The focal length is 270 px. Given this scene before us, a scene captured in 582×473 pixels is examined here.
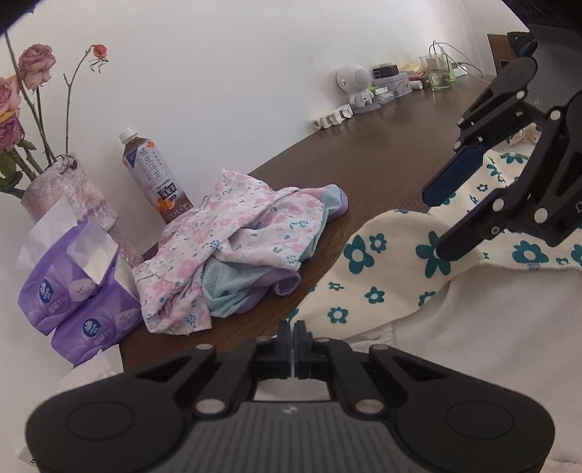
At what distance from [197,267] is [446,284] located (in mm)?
214

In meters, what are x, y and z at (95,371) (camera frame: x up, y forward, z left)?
(-0.129, 0.241, 0.233)

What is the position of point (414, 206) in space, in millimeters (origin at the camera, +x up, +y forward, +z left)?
(59, 254, -127)

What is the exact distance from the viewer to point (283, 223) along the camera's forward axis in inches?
10.18

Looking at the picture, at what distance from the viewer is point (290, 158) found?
515 millimetres

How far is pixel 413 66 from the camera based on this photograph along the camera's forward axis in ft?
2.13

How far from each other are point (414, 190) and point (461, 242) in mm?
170

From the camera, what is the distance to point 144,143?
372 millimetres

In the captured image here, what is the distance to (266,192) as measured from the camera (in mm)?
330

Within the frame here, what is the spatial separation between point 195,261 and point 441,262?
20.7cm

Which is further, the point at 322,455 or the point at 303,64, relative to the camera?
the point at 303,64

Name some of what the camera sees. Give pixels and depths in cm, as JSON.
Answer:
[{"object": "white wall", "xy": [225, 72], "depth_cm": 44.4}]

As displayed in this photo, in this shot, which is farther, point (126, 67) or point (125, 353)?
point (126, 67)

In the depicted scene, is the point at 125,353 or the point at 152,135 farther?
the point at 152,135

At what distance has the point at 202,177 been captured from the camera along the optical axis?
50.2cm

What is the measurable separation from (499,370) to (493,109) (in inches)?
6.57

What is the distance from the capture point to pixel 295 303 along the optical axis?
0.23m

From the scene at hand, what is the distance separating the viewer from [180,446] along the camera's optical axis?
0.04m
